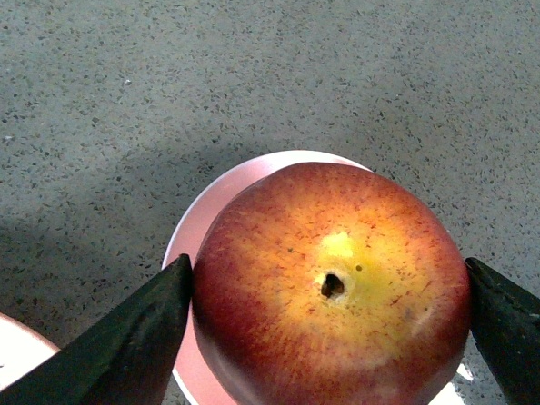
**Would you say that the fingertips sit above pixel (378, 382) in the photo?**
yes

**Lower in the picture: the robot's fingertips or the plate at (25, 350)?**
the plate at (25, 350)

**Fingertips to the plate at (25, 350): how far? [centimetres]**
10.8

